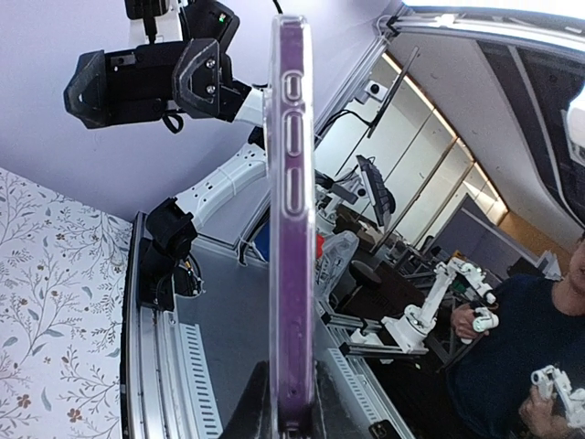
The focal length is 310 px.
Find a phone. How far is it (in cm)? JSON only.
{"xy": [289, 134], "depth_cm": 7.6}
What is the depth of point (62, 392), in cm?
26.1
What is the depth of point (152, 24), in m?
0.21
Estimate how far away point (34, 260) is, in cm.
38.6
